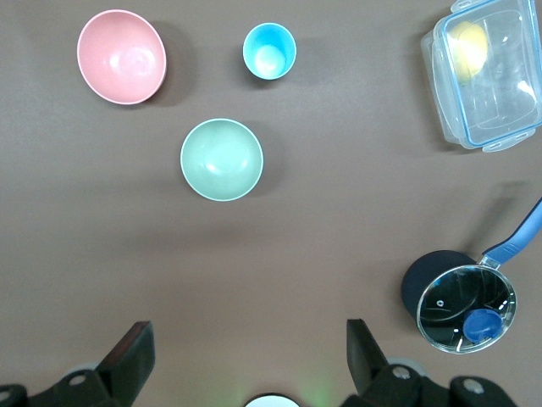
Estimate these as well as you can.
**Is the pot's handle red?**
No, the pot's handle is blue.

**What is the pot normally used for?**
Cooking food

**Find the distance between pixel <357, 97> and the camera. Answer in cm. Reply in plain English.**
The camera is 56.8 cm from pixel <357, 97>.

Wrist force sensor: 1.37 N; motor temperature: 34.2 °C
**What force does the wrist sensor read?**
The wrist force sensor reads 1.37 N.

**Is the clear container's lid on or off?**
On

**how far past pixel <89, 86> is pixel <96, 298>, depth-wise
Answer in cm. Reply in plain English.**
About 8.6 cm.

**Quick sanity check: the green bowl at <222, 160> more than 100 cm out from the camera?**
nope

